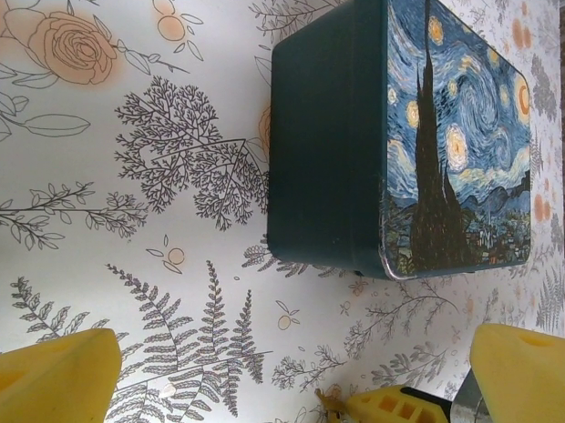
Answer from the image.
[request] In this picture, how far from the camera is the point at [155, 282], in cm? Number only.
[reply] 15.1
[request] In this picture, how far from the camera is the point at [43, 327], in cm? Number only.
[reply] 12.6
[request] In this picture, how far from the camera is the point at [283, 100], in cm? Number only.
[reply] 18.5
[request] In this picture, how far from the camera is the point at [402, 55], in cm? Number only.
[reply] 14.2
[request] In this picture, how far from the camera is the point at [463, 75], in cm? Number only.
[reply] 17.7
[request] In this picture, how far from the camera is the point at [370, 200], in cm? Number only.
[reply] 13.4
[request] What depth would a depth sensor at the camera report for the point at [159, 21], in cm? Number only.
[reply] 15.6
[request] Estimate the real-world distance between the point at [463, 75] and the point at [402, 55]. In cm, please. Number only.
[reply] 5.6
